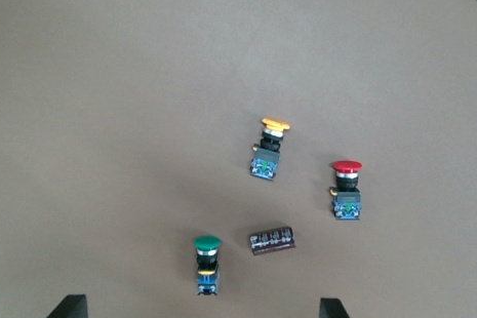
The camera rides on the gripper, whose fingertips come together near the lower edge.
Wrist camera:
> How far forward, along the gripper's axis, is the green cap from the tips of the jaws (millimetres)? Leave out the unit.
390
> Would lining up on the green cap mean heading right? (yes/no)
No
